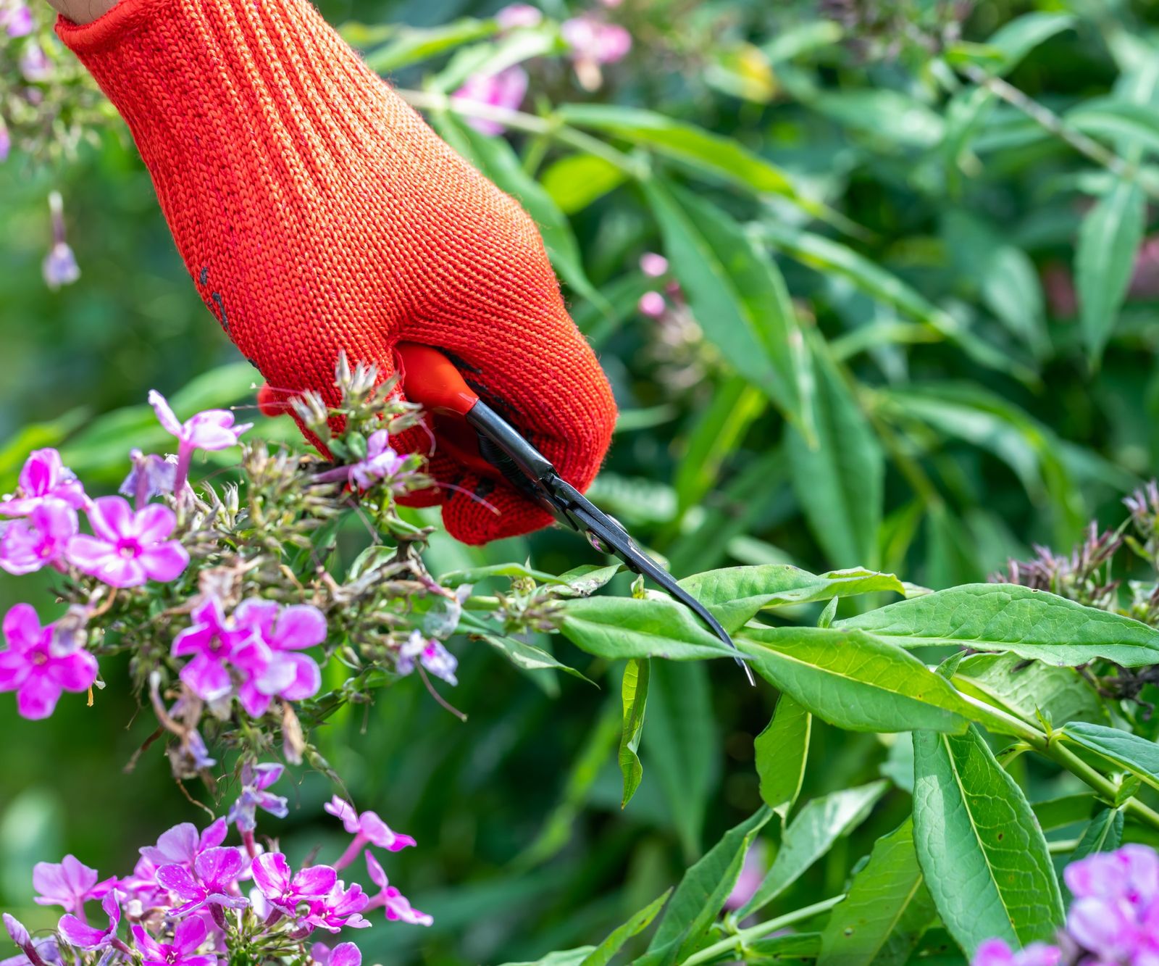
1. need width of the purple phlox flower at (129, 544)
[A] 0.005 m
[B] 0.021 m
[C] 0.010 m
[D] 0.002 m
B
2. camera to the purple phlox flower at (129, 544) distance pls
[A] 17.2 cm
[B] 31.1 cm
B
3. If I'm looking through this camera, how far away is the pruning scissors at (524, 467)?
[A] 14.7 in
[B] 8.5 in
A
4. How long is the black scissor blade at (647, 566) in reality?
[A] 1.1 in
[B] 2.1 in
B
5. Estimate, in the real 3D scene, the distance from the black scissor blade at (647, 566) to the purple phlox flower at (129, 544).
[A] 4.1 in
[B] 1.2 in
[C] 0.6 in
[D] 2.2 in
A
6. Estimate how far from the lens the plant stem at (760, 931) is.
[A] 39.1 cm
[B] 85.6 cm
A
